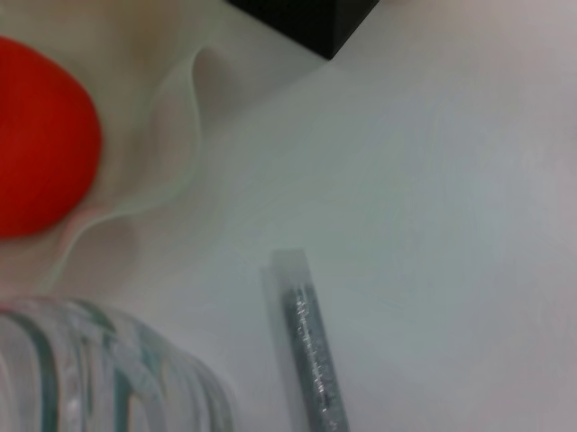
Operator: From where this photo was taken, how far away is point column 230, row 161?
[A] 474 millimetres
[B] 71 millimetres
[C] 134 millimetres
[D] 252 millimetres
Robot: [D]
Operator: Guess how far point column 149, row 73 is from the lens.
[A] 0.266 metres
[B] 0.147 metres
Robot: [A]
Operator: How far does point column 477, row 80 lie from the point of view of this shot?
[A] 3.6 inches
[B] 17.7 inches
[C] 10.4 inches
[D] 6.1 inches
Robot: [C]
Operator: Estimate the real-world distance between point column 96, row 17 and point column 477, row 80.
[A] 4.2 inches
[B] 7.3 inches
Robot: [B]
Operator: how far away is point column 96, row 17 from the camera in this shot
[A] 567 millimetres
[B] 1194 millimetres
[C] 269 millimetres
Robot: [C]
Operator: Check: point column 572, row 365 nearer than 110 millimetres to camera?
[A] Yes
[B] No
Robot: [B]
